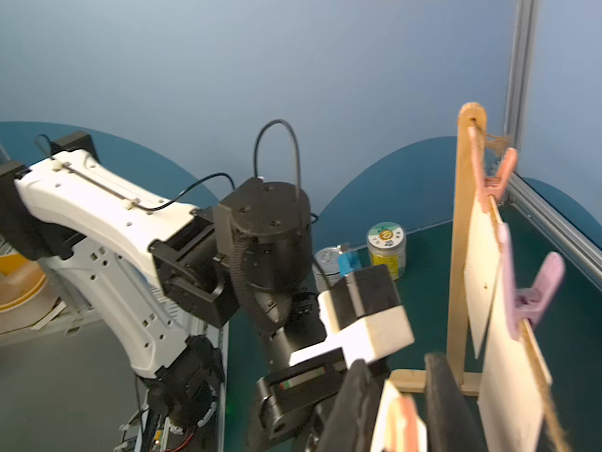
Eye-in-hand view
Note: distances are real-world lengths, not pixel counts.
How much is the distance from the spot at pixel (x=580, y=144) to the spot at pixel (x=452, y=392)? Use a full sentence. Taking depth into account, the spot at pixel (x=580, y=144) and the spot at pixel (x=452, y=392) are 78.8 cm apart.
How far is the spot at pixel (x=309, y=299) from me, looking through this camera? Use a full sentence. The estimated depth of the spot at pixel (x=309, y=299) from the camera is 32.2 cm.
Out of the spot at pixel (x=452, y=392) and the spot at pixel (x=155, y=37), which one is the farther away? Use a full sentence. Given the spot at pixel (x=452, y=392) and the spot at pixel (x=155, y=37), the farther one from the lens is the spot at pixel (x=155, y=37).
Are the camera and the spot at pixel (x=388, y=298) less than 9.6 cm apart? No
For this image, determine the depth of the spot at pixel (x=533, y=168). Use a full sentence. In camera coordinates, the spot at pixel (x=533, y=168) has a depth of 79.2 cm.
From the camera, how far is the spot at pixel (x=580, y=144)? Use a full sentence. Seen from the camera, the spot at pixel (x=580, y=144) lies at a depth of 63.2 cm.
